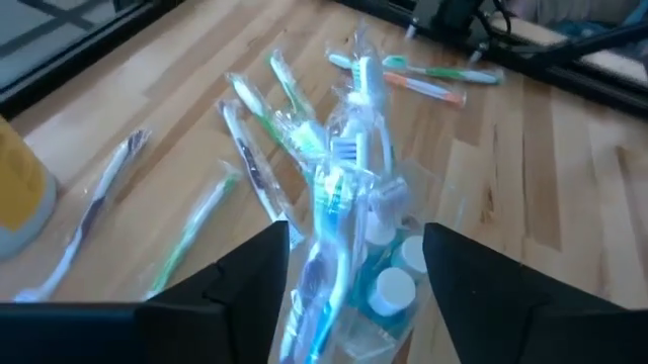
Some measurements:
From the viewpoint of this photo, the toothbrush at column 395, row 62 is 46.3 cm away.
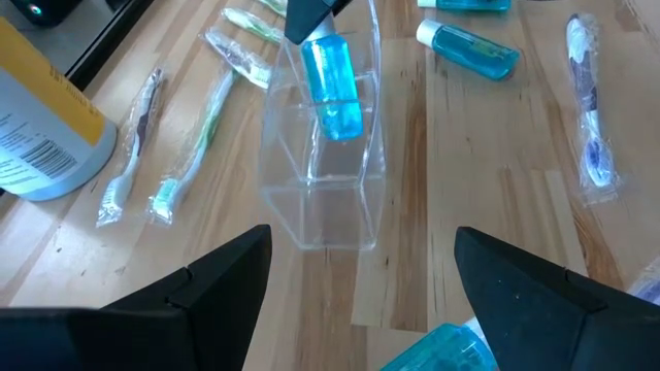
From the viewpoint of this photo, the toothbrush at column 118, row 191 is 29.3 cm away.
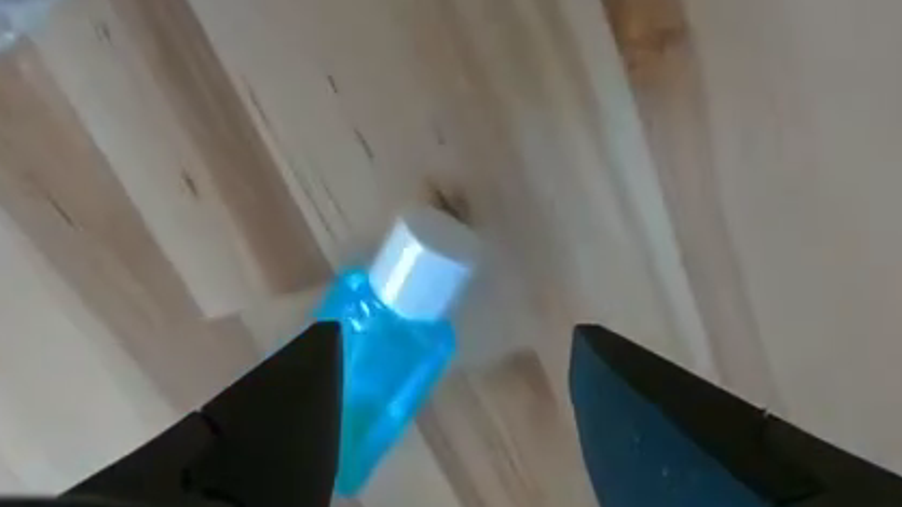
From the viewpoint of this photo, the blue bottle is 18.1 cm away.
